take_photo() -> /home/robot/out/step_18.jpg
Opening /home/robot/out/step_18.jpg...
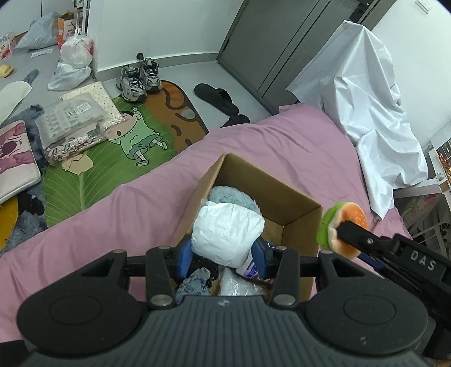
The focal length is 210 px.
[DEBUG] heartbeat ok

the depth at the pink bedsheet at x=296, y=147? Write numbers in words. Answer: forty-five centimetres
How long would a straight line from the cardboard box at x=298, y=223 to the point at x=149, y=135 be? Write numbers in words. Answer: seventy-seven centimetres
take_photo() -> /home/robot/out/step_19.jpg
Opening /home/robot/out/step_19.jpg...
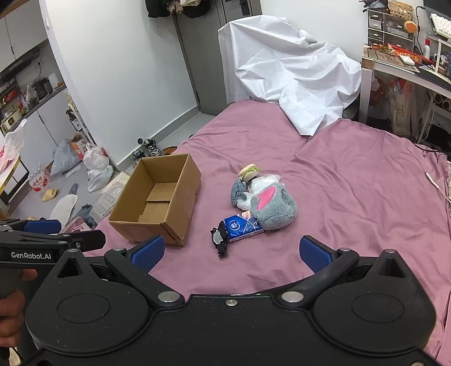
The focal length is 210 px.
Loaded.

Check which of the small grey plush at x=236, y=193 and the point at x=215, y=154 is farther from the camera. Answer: the point at x=215, y=154
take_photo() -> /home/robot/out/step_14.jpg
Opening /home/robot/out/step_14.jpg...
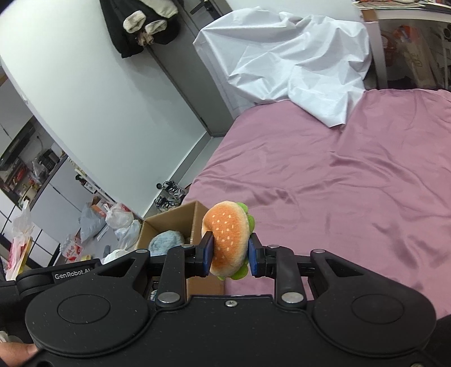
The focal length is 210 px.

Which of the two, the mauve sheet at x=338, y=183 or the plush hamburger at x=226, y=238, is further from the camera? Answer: the mauve sheet
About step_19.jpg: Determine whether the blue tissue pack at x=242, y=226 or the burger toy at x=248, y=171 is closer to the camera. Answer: the blue tissue pack
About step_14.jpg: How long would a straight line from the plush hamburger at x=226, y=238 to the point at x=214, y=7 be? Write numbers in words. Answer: one hundred twenty-two centimetres
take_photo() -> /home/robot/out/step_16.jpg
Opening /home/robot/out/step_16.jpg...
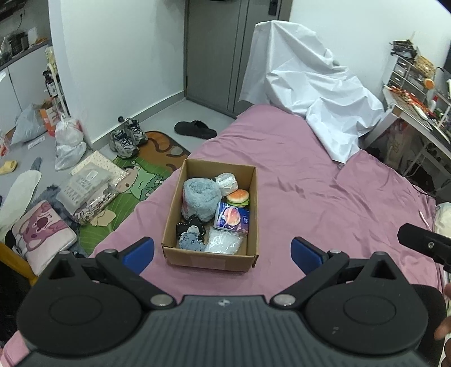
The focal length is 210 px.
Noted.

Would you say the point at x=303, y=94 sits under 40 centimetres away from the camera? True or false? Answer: false
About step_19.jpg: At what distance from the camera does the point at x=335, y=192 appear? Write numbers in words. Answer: forty-three centimetres
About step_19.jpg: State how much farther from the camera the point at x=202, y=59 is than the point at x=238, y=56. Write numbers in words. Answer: sixty-six centimetres
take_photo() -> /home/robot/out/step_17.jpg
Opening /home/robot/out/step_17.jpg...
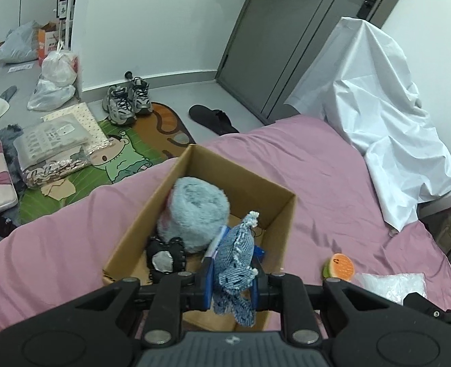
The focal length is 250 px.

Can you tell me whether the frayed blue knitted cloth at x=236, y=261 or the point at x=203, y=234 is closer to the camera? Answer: the frayed blue knitted cloth at x=236, y=261
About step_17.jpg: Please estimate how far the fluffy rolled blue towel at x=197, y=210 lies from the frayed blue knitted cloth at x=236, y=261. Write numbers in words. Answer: sixteen centimetres
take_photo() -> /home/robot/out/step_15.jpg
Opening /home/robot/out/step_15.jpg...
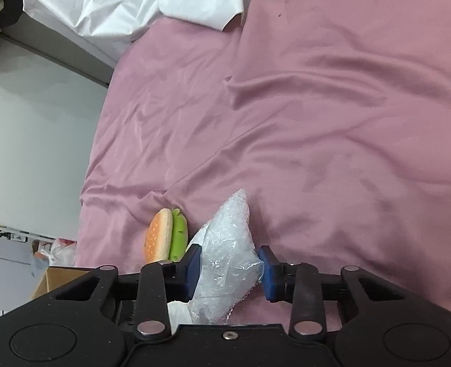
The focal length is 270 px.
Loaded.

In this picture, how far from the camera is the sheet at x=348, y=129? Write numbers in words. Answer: fifteen centimetres
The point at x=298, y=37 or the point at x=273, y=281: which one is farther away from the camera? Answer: the point at x=298, y=37
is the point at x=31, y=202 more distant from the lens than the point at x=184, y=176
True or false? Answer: true
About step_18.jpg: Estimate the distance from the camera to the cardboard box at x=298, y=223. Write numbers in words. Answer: twenty-nine centimetres
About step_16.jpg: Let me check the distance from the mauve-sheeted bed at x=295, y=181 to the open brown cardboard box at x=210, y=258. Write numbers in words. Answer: thirty-three centimetres
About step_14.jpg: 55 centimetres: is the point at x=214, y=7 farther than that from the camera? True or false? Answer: true
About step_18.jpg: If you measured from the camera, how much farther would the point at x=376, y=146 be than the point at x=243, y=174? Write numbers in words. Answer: thirty-two centimetres
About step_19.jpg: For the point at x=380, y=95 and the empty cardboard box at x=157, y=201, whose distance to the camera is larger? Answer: the point at x=380, y=95
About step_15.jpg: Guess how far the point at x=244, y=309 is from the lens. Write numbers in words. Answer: sixteen centimetres
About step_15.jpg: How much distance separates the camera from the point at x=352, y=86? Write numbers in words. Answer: fifteen centimetres
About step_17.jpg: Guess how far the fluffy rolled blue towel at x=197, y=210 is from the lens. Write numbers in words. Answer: twenty-eight centimetres
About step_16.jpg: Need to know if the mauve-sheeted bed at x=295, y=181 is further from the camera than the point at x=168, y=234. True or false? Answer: true
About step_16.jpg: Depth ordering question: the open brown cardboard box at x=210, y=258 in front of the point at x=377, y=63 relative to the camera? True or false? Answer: true
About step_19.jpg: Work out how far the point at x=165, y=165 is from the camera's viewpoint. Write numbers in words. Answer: fifty-two centimetres
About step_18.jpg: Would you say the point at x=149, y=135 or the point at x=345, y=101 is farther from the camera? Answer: the point at x=149, y=135
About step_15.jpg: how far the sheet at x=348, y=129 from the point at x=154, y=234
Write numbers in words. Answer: seventeen centimetres
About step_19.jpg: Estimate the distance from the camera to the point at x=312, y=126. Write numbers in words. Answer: fifty-eight centimetres
